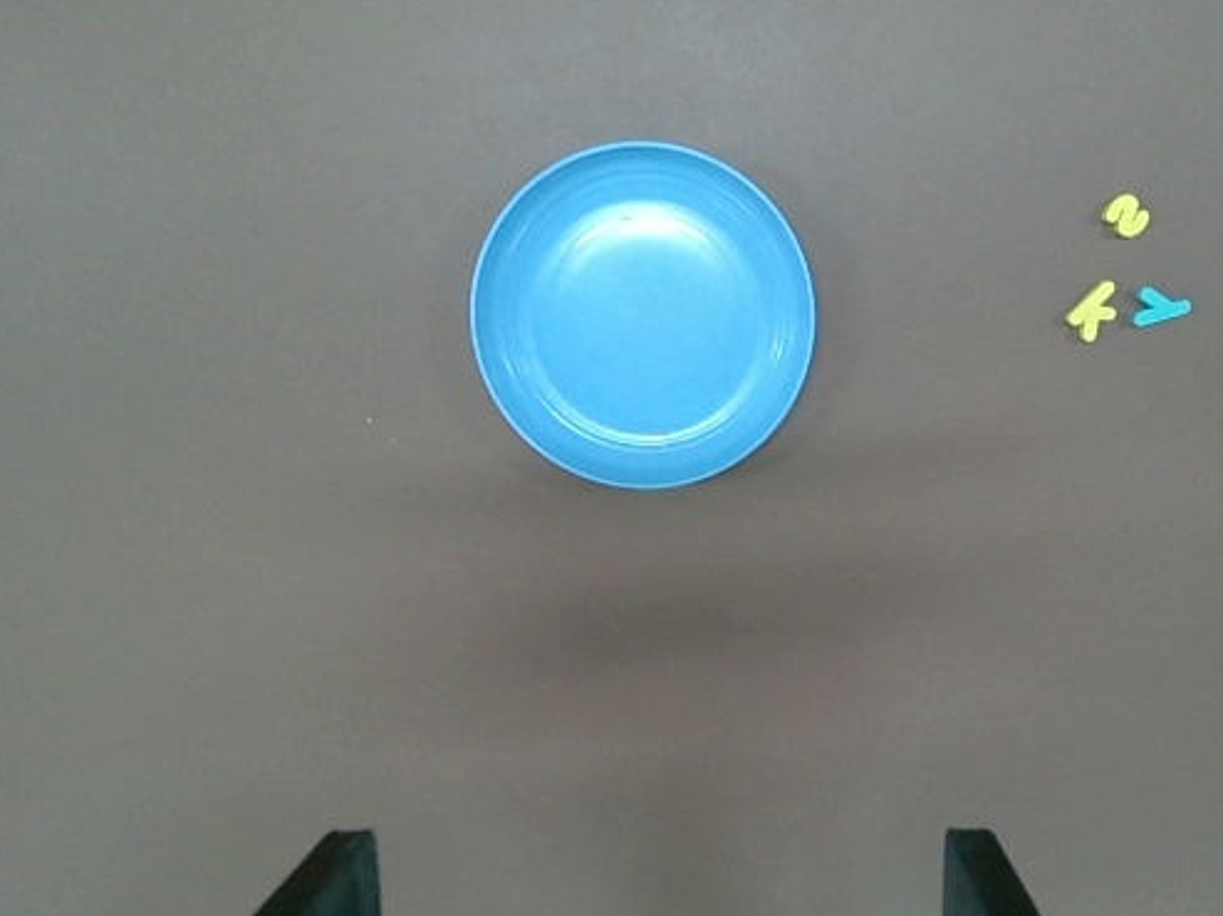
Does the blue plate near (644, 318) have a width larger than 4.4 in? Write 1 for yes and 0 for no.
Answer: 1
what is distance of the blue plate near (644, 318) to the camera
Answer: About 22.4 in
